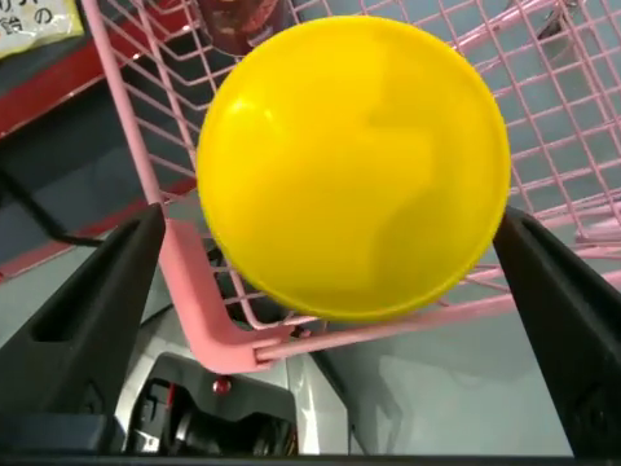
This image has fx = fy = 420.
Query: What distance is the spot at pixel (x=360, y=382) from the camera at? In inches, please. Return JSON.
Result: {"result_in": 33.8}
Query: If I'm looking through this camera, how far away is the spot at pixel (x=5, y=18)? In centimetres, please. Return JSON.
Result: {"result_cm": 44.6}
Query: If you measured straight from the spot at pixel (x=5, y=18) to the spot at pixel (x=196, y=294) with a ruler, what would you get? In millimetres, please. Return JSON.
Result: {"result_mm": 461}
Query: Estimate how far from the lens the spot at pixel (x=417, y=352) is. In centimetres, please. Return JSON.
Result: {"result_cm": 84.2}
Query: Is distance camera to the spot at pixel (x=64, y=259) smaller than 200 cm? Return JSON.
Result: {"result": true}
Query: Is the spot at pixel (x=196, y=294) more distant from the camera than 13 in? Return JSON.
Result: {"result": false}
